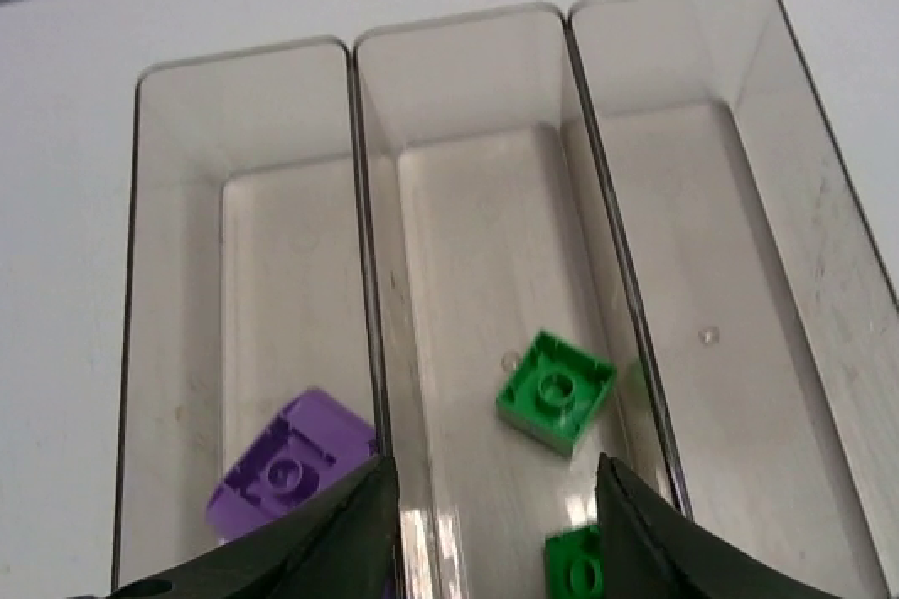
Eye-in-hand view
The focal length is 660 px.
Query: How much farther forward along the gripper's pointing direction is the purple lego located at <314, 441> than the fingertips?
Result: 0.05 m
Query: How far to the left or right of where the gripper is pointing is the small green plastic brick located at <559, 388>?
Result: 0.02 m to the right
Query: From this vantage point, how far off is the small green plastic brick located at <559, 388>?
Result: 0.24 m
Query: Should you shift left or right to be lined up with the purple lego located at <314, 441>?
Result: left
